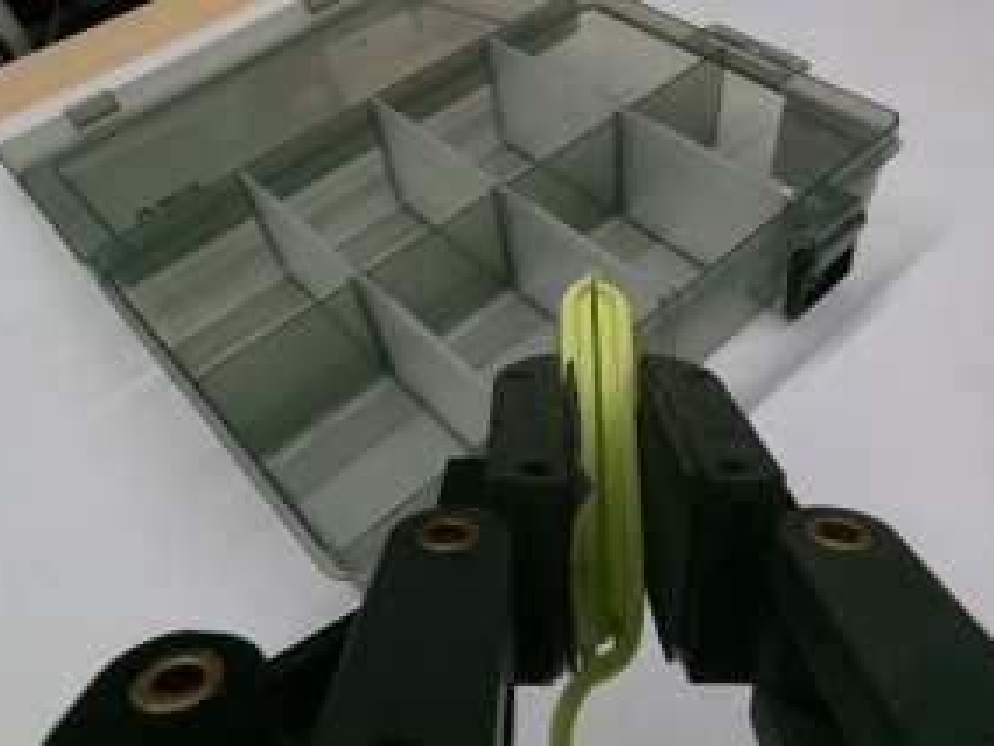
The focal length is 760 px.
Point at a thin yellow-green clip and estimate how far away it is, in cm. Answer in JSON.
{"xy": [596, 355], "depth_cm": 9.9}
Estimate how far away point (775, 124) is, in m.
0.245
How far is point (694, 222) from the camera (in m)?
0.231
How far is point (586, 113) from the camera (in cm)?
23.7
